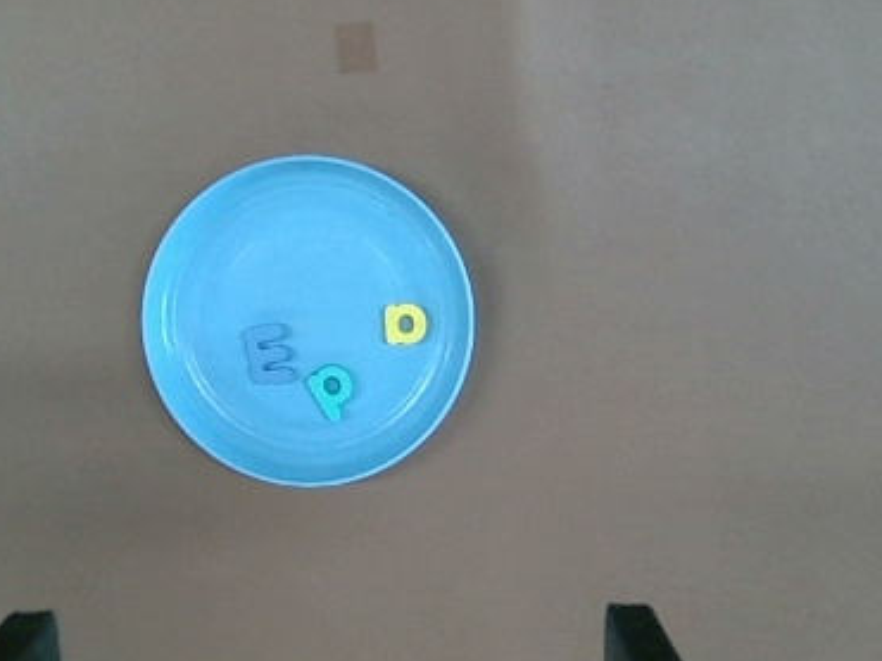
Q: What left/right and up/down correction puts the blue plate at 269,243 dead ahead of the jaws in cm? No need to be exact.
A: left: 7 cm; up: 5 cm
Q: How far ahead of your fingertips is the blue plate at 269,243, counting only the way the gripper faces in cm? No need to be exact.
A: 40 cm
